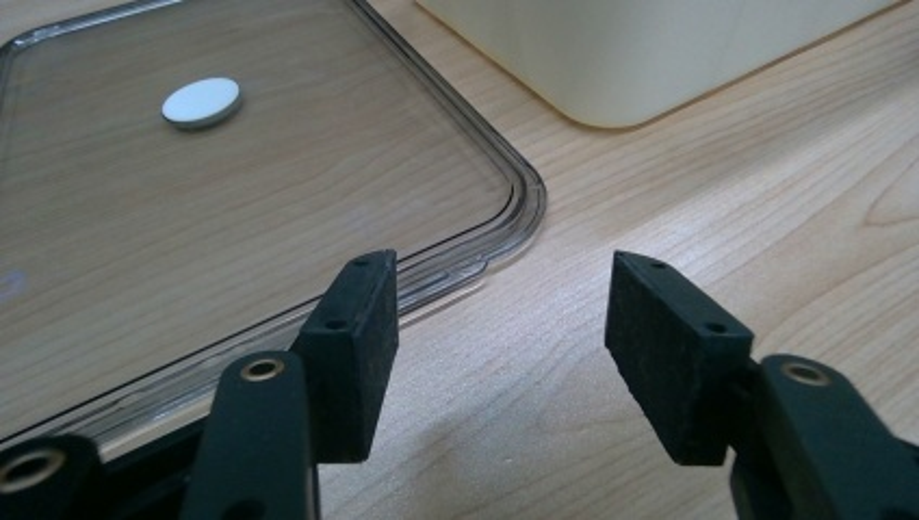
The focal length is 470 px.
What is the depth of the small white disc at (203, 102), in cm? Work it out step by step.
Real span: about 3.5 cm
Opposite edges: (164, 113), (239, 94)
Apparent span = sqrt((239 - 164)^2 + (113 - 94)^2) = 77 px
Depth = focal length * real span / apparent span = 470 * 3.5 / 77 = 21.4 cm
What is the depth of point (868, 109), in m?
0.187
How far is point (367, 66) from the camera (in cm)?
23.5
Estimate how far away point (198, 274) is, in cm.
16.0
